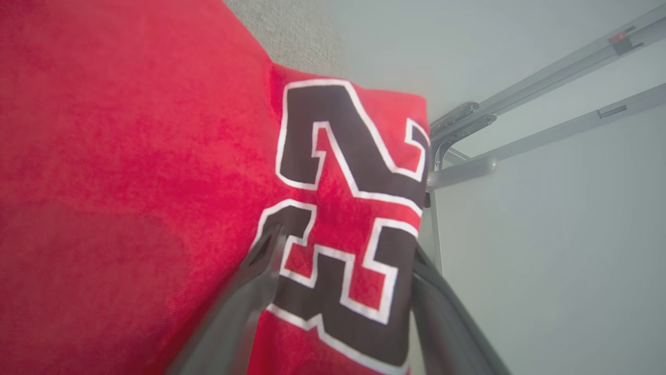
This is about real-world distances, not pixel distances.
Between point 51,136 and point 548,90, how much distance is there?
56.5 cm

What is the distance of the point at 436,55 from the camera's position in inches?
18.74

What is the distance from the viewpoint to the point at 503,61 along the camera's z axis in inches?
17.41

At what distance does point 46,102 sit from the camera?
0.06m

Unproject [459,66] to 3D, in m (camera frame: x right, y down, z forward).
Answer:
(0.241, -0.225, 0.479)

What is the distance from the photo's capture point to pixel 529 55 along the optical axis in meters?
0.42

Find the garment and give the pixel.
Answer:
[129, 155]

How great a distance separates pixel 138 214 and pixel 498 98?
56.9cm

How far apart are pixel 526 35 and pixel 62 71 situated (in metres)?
0.55

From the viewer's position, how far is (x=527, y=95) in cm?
43.5

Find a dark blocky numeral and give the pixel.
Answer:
(354, 155)

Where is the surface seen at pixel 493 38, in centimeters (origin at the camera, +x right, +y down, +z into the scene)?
(27.1, -24.7, 42.0)

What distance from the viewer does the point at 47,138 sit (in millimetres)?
61

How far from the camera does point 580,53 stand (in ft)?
1.25

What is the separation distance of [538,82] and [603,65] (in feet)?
0.28

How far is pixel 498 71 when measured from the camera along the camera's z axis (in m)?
0.46
